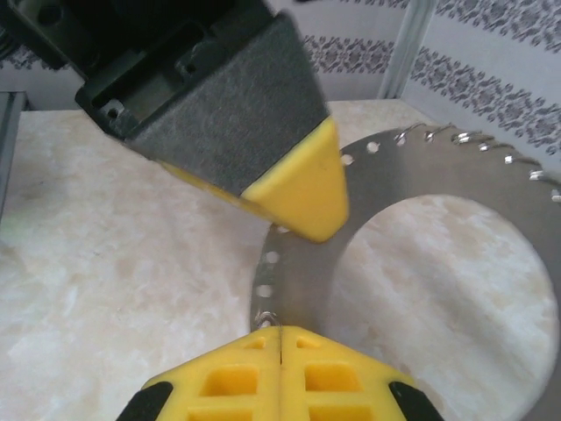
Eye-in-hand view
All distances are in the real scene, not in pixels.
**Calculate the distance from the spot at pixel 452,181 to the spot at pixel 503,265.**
about 0.322m

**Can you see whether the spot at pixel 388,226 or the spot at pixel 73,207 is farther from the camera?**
the spot at pixel 388,226

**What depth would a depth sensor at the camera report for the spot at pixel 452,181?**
about 0.126m

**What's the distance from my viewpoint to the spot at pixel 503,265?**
about 0.380m

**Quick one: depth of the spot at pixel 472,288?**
about 0.344m

